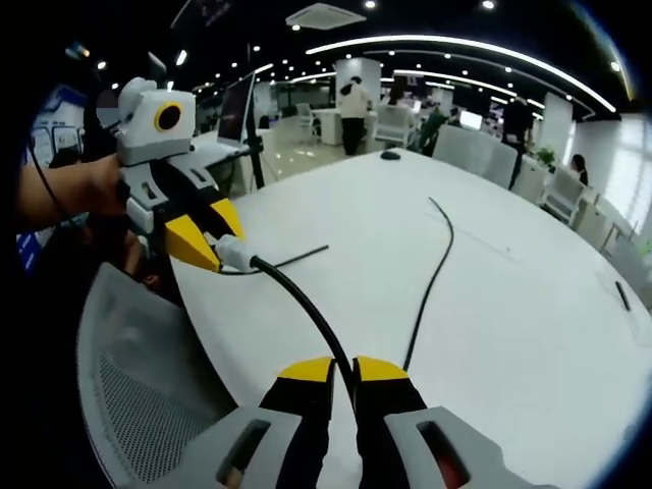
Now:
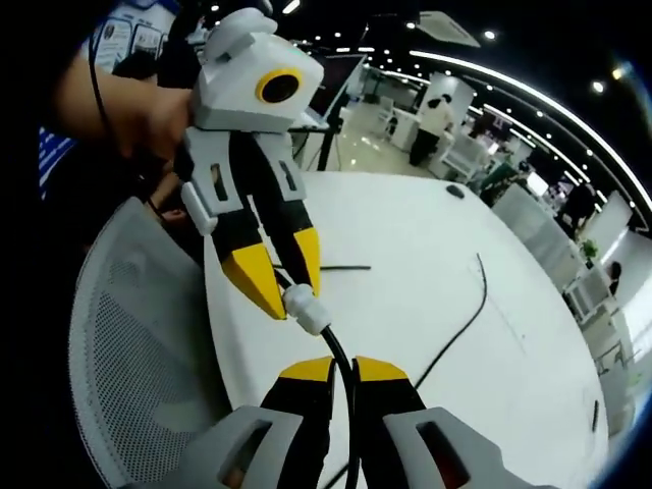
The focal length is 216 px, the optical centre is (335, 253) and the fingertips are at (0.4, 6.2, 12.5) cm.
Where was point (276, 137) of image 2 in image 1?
[183, 155]
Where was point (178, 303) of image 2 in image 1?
[172, 343]
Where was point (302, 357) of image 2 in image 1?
[298, 356]
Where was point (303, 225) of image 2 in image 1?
[217, 199]
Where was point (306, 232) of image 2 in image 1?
[221, 202]
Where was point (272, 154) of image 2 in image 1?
[183, 166]
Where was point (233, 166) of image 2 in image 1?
[156, 180]
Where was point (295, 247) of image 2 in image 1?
[215, 214]
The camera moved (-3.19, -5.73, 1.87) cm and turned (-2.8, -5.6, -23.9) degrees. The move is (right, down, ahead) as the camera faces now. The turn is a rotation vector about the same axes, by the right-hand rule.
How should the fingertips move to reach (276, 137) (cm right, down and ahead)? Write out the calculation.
Match in image 1: (183, 155)
Lens distortion: too large to triangulate
Estimated depth ≈ 14.3 cm
Right of the camera ≈ -4.5 cm
Down from the camera ≈ -8.9 cm
From the fingertips = (right, down, depth) − fingertips = (-4.5, -8.9, 14.3) − (0.4, 6.2, 12.5) = (-4.9, -15.1, 1.8) cm
Would the fingertips close on that exact spot? no
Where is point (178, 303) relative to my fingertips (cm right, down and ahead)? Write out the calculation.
Match in image 1: (172, 343)
Lens distortion: too large to triangulate
Estimated depth ≈ 24.8 cm
Right of the camera ≈ -22.9 cm
Down from the camera ≈ 7.2 cm
From the fingertips = (right, down, depth) − fingertips = (-22.9, 7.2, 24.8) − (0.4, 6.2, 12.5) = (-23.3, 1.0, 12.3) cm
Would the fingertips close on that exact spot? no
